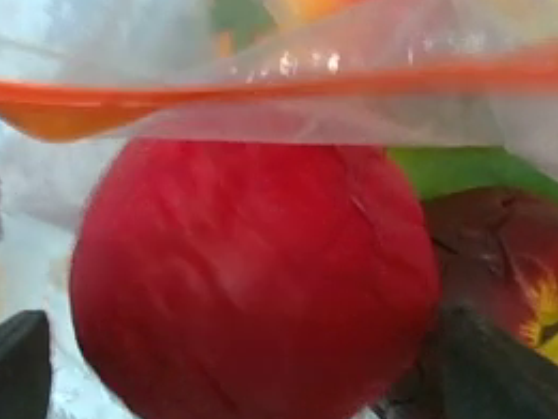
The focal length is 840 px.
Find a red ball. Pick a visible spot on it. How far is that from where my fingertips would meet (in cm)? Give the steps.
Where the fingertips would meet: at (247, 329), depth: about 14.9 cm
Red ball: at (257, 281), depth: about 13.0 cm
Ahead = object depth - fingertip depth = 13.0 - 14.9 = -1.9 cm
Right of the fingertips: about 0.2 cm
Down from the fingertips: about -1.0 cm
Straight-line distance = sqrt(ahead^2 + right^2 + down^2) = sqrt((-1.9)^2 + 0.2^2 + (-1.0)^2) = 2.2 cm
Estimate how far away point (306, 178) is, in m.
0.136
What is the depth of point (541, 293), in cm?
18.1
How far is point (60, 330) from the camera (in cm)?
41.1
